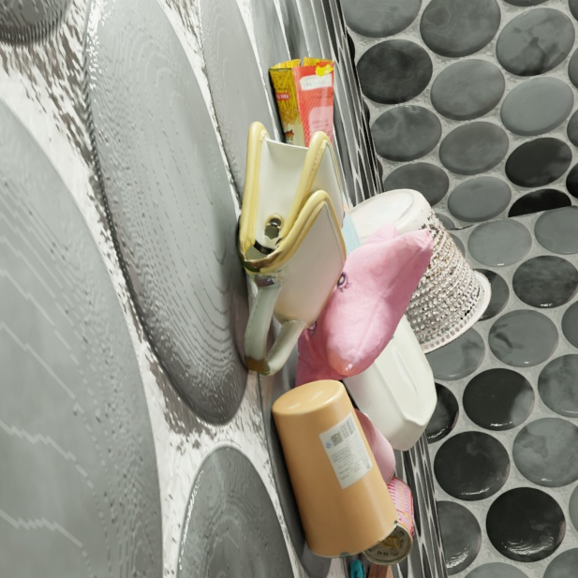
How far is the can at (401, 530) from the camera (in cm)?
99.6
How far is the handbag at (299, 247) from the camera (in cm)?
65.4
